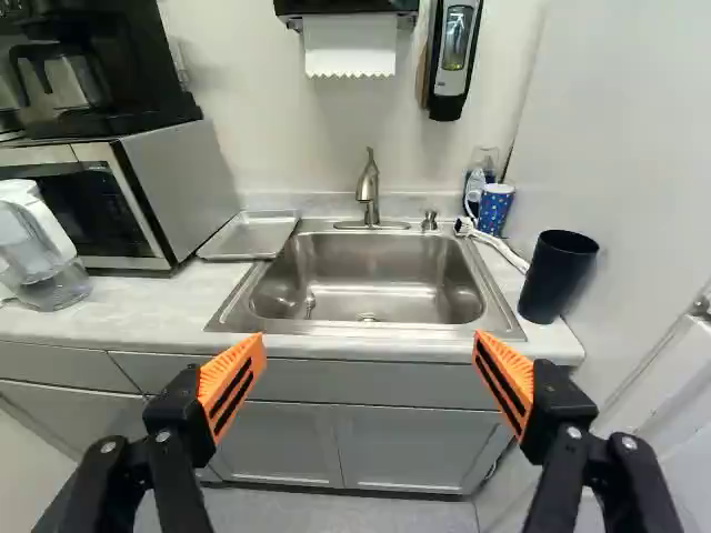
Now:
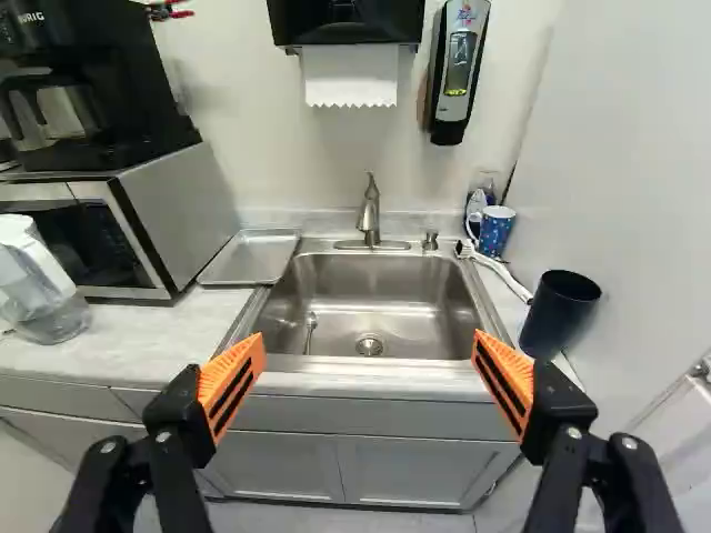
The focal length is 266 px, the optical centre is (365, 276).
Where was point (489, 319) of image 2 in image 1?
[489, 291]
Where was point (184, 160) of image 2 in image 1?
[186, 135]
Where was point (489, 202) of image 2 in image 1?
[488, 180]
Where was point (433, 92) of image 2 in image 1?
[432, 67]
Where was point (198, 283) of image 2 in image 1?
[197, 257]
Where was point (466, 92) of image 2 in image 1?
[463, 66]
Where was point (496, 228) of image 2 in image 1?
[494, 204]
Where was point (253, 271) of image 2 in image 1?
[253, 246]
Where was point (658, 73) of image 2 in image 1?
[647, 27]
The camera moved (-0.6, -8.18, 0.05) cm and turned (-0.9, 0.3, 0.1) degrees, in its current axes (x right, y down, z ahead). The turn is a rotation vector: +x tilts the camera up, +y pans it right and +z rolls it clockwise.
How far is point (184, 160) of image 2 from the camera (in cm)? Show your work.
In image 1: (186, 135)
Lens distortion: small
With the camera's turn undone = (186, 135) rotated by (0.9, -0.3, -0.1) degrees = (182, 129)
Parallax in y = 129 − 160 = -31 px
Pixels from centre = 129 − 276 = -147 px
Depth = (focal length × move down − pixels from centre × move ahead) ÷ parallax = (266 × (-8.18) − (-147) × 0.05) ÷ (-31) = (-2175.88 − (-7.35)) ÷ (-31) = -2168.53 ÷ (-31) = 70.0 cm
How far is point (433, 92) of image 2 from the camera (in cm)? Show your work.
In image 1: (432, 67)
Lens distortion: small
With the camera's turn undone = (432, 67) rotated by (0.9, -0.3, -0.1) degrees = (431, 60)
Parallax in y = 60 − 92 = -32 px
Pixels from centre = 60 − 276 = -216 px
Depth = (focal length × move down − pixels from centre × move ahead) ÷ parallax = (266 × (-8.18) − (-216) × 0.05) ÷ (-32) = (-2175.88 − (-10.8)) ÷ (-32) = -2165.08 ÷ (-32) = 67.7 cm
